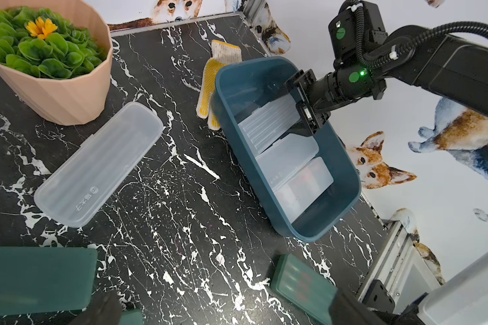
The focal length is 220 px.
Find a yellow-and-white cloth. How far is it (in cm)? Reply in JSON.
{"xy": [225, 52], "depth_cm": 52.9}
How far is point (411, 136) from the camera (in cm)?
51.7
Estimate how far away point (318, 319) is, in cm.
40.0
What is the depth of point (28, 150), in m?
0.316
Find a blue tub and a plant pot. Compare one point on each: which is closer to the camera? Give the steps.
Blue tub: pixel (249, 82), depth ~ 49.2 cm
Plant pot: pixel (69, 101), depth ~ 28.0 cm
Compare the depths: 28.0 < 49.2
Closer: plant pot
